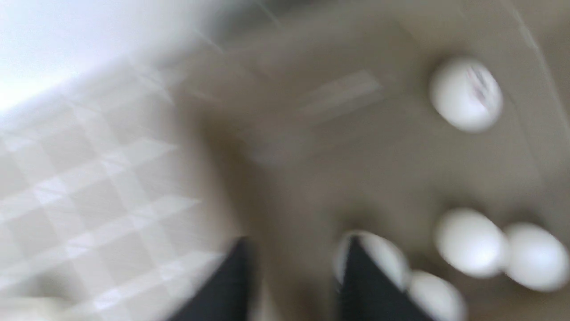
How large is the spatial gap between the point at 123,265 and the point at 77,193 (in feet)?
0.194

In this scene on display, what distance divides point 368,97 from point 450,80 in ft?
0.193

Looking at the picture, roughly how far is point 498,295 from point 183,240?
0.764ft

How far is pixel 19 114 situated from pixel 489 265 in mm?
334

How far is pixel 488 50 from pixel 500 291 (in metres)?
0.180

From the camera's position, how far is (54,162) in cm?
28.0

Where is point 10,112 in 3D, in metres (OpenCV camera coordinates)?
(-0.186, -0.036, 0.271)

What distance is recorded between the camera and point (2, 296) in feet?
0.905

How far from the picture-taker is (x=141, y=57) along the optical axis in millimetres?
288

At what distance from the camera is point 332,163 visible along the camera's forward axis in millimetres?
291

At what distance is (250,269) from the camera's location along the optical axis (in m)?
0.095

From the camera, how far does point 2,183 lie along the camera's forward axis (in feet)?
0.909

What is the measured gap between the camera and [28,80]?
276 mm

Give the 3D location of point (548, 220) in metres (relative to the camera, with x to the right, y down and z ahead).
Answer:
(0.198, 0.042, 0.306)

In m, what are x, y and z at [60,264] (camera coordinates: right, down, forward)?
(-0.156, 0.068, 0.279)

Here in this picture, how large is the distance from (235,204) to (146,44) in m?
0.130

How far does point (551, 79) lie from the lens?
313 millimetres

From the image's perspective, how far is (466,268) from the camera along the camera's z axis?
0.923 ft
